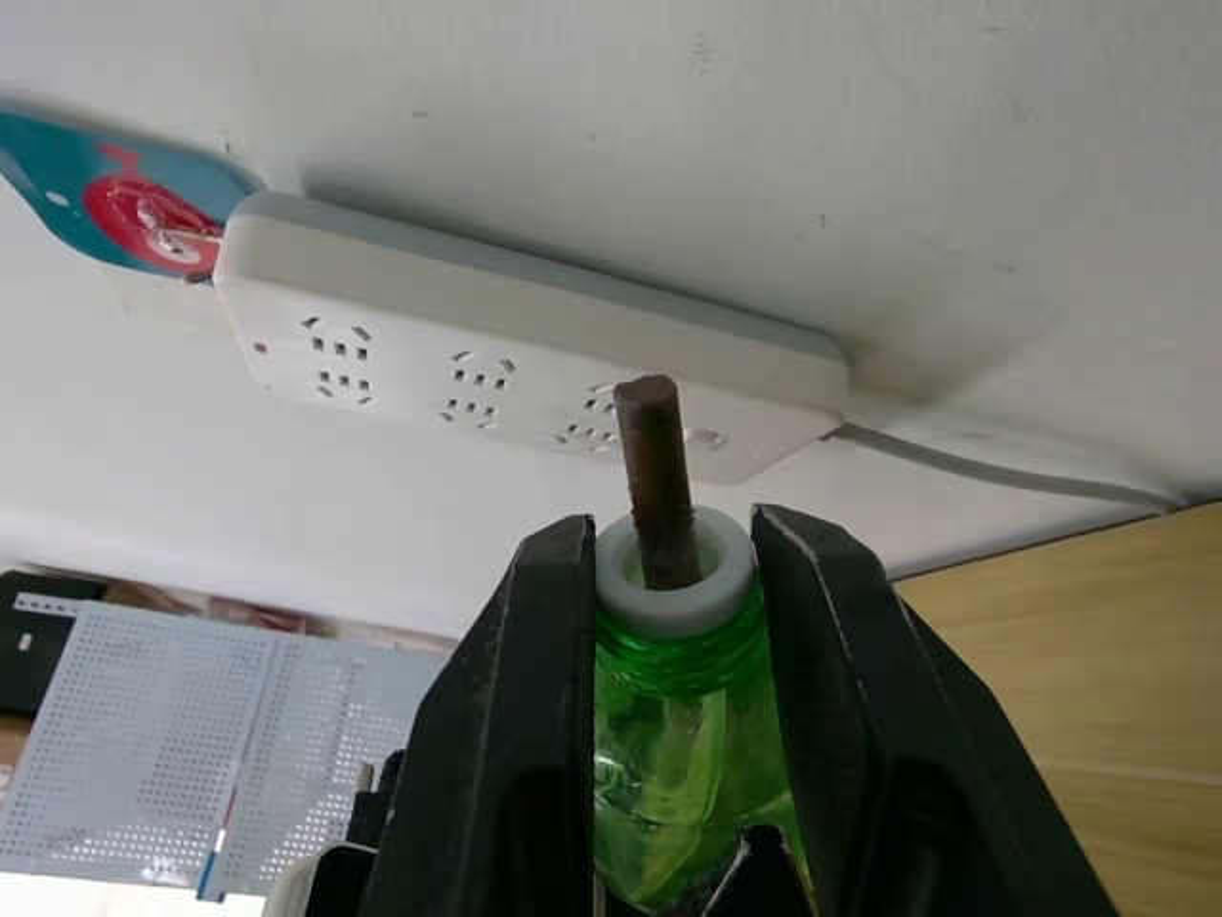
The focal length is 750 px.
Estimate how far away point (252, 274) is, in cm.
19.5
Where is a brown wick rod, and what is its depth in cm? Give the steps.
Location: (653, 461)
Edge pixels: (643, 378), (677, 589)
Apparent size = sqrt((677 - 643)**2 + (589 - 378)**2) = 214 px
Real size ~ 2.6 cm
Distance from the camera = focal length * real size / apparent size = 750 * 2.6 / 214 = 9.1 cm
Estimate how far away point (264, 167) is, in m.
0.205
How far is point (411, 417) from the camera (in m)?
0.272
